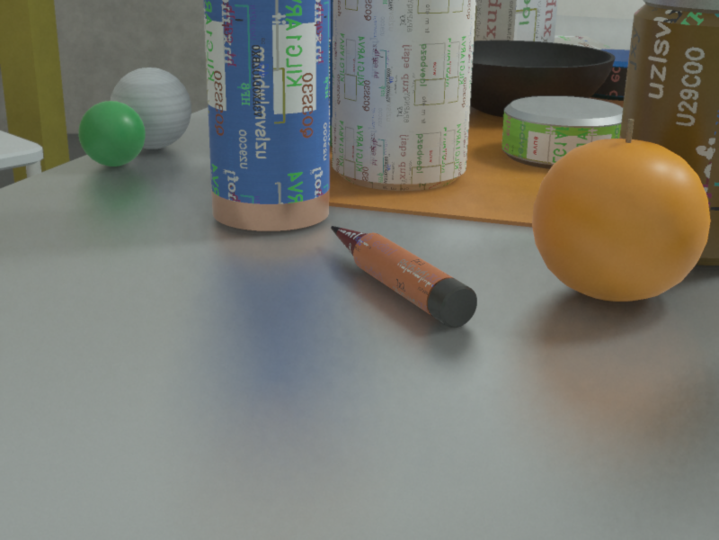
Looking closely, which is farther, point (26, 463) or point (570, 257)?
point (570, 257)

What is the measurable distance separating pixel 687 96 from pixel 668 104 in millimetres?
10

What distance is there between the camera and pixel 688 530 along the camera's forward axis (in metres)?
0.276

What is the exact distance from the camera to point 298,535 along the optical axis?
0.271 metres

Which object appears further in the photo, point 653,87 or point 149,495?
point 653,87

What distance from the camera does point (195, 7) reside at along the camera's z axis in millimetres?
3785

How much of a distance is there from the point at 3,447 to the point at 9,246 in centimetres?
20.2

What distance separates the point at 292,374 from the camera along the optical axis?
36.2 centimetres

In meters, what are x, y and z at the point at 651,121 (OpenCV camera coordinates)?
(0.141, -0.071, 0.459)

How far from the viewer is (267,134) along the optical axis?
0.492 meters

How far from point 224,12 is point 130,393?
8.53 inches

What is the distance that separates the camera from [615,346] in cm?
39.0

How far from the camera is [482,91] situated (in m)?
0.756

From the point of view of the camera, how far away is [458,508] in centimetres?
28.5

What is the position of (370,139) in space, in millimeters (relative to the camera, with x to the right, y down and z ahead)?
(7, -78, 572)

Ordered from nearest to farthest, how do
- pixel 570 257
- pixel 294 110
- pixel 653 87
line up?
pixel 570 257, pixel 653 87, pixel 294 110

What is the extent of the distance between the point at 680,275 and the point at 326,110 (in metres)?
0.205
